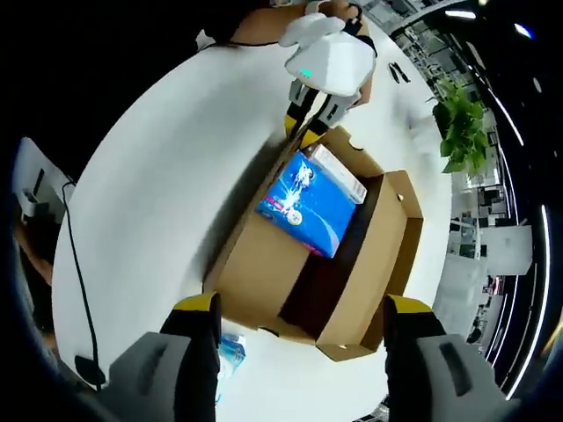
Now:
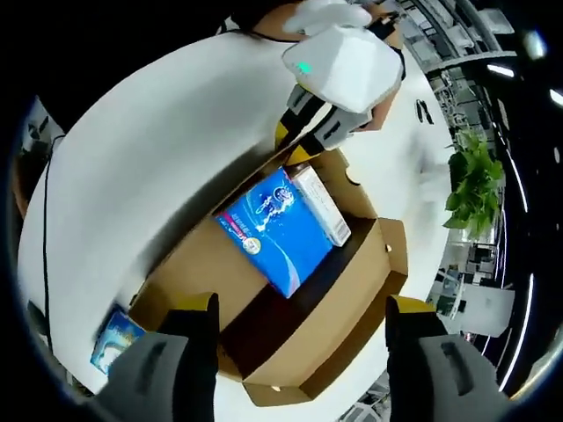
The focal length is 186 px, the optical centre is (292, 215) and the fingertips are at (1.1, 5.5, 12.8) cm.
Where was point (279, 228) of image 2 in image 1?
[312, 198]
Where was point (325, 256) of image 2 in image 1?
[351, 214]
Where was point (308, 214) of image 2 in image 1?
[329, 182]
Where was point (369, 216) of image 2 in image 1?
[378, 173]
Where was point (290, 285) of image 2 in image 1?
[332, 244]
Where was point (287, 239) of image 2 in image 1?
[320, 206]
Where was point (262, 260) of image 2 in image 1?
[305, 228]
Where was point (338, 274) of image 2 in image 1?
[365, 229]
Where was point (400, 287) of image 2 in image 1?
[419, 230]
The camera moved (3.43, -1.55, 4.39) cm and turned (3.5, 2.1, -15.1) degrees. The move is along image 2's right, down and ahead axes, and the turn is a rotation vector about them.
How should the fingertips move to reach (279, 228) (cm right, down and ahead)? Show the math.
Same point in image 1: (312, 198)
Lens distortion: small
With the camera's turn undone = (312, 198) rotated by (-3.5, -2.1, 15.1) degrees = (307, 214)
Parallax in x = 307 - 279 = 28 px
Pixels from centre = 307 - 292 = 15 px
Depth = (focal length * move right - pixels from centre * move ahead) / parallax = (186 * 3.43 - 15 * 4.39) / 28 = (637.98 - 65.85) / 28 = 572.13 / 28 = 20.4 cm
Right of the camera = (x - centre x) * depth / focal length = (279 - 292) * 20.4 / 186 = -1.4 cm
Down from the camera = (y - centre y) * depth / focal length = (228 - 215) * 20.4 / 186 = 1.4 cm
From the fingertips = (right, down, depth) - fingertips = (-1.4, 1.4, 20.4) - (1.1, 5.5, 12.8) = (-2.5, -4.1, 7.6) cm
Is that point where the fingertips would close? no
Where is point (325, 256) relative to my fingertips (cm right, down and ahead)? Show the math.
Same point in image 1: (351, 214)
Lens distortion: too large to triangulate
Estimated depth ≈ 24.6 cm
Right of the camera ≈ 4.4 cm
Down from the camera ≈ 5.6 cm
From the fingertips = (right, down, depth) - fingertips = (4.4, 5.6, 24.6) - (1.1, 5.5, 12.8) = (3.3, 0.1, 11.8) cm
Is that point where the fingertips would close? no
